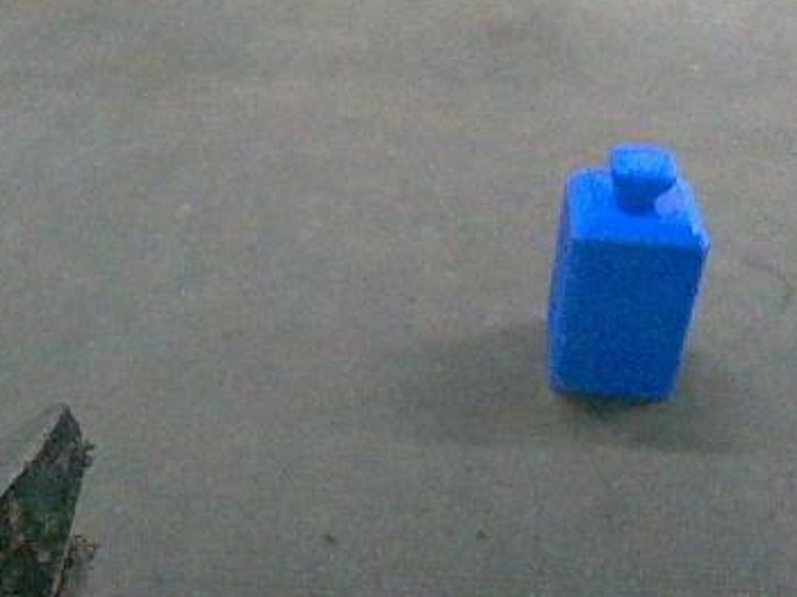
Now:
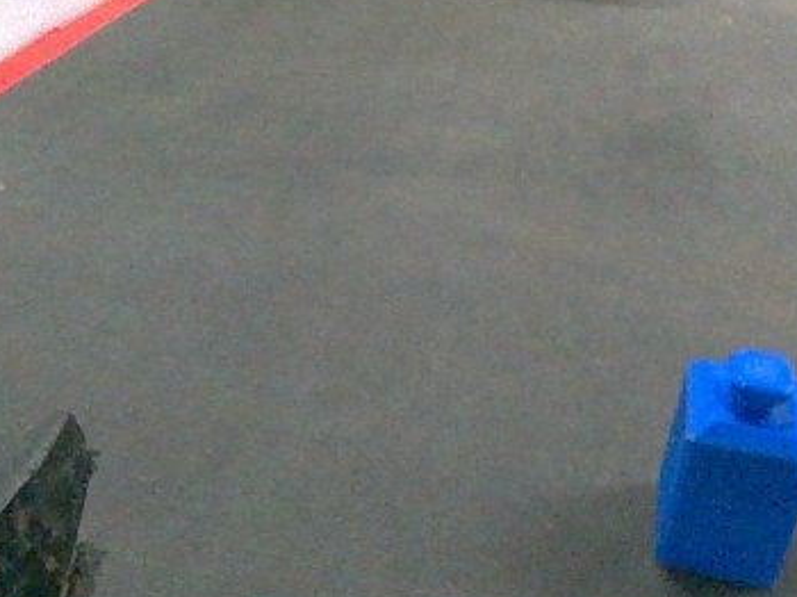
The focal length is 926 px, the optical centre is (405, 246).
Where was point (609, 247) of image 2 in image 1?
[475, 123]
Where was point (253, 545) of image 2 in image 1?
[115, 415]
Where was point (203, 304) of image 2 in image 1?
[44, 200]
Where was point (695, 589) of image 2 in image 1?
[592, 407]
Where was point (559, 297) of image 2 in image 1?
[429, 168]
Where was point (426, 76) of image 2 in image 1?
out of view
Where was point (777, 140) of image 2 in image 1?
[631, 29]
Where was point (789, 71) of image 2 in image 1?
out of view
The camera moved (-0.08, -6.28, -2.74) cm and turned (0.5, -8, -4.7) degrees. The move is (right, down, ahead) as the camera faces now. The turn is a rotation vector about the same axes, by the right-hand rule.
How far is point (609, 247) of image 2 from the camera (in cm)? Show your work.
Match in image 1: (475, 123)
Lens distortion: small
With the camera's turn undone = (475, 123) rotated by (-0.5, 8, 4.7) degrees = (617, 140)
Shift in y = 140 − 247 = -107 px
Pixels from centre = 140 − 246 = -106 px
Depth = (focal length × move down − pixels from centre × move ahead) ÷ shift = (926 × (-6.28) − (-106) × (-2.74)) ÷ (-107) = (-5815.28 − 290.44) ÷ (-107) = -6105.72 ÷ (-107) = 57.1 cm
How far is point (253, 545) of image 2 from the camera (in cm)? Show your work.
Match in image 1: (115, 415)
Lens distortion: small
With the camera's turn undone = (115, 415) rotated by (-0.5, 8, 4.7) degrees = (239, 399)
Shift in y = 399 − 545 = -146 px
Pixels from centre = 399 − 246 = 153 px
Depth = (focal length × move down − pixels from centre × move ahead) ÷ shift = (926 × (-6.28) − 153 × (-2.74)) ÷ (-146) = (-5815.28 − (-419.22)) ÷ (-146) = -5396.06 ÷ (-146) = 37.0 cm
